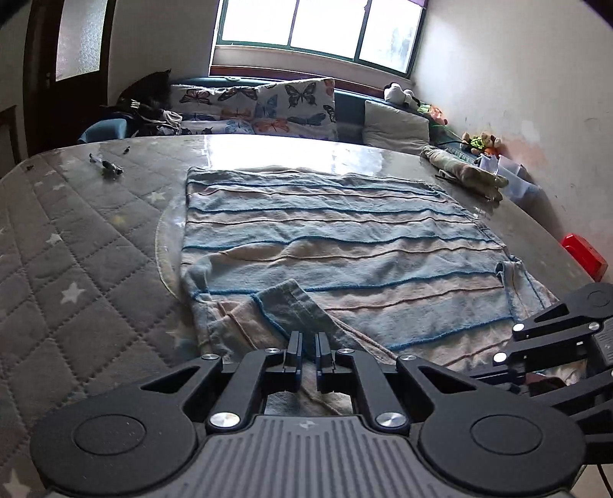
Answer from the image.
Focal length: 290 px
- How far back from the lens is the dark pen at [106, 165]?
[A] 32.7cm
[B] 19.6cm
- A
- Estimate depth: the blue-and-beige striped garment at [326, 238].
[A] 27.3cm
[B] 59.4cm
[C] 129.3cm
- A
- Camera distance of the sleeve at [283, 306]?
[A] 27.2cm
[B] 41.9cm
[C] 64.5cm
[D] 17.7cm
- D
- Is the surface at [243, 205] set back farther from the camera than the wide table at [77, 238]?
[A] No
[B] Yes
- B
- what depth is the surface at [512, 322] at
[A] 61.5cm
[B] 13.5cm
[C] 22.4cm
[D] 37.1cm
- C
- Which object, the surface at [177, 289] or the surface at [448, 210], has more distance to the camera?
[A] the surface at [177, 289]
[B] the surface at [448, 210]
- B
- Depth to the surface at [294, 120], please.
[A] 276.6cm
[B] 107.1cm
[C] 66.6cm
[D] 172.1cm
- D
